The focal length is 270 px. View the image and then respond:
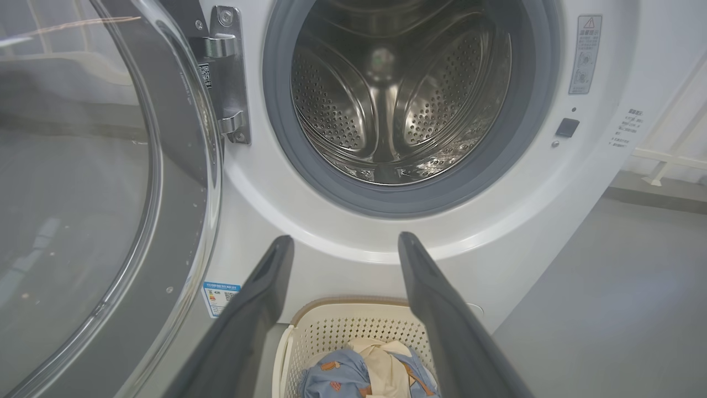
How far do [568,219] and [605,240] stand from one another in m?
0.81

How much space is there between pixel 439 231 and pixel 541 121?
0.624ft

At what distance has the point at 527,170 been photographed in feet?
1.14

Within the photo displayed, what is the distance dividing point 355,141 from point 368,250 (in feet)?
0.98

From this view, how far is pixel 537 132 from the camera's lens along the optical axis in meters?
0.32

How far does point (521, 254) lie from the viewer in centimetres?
40.6

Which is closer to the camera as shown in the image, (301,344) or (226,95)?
(226,95)

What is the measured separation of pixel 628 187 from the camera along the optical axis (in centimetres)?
115.0

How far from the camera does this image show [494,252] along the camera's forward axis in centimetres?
40.4

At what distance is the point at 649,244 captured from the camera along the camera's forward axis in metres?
0.93

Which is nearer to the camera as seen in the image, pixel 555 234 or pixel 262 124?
pixel 262 124

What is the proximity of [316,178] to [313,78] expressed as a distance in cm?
27.0

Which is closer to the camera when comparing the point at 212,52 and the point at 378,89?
the point at 212,52

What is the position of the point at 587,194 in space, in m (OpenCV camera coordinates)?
(0.311, 0.001, 0.348)

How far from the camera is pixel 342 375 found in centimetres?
38.9

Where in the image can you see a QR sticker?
(205, 76)

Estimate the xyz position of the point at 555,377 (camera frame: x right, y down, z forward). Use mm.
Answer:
(391, 351, 500)

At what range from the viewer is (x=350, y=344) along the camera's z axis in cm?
45.8
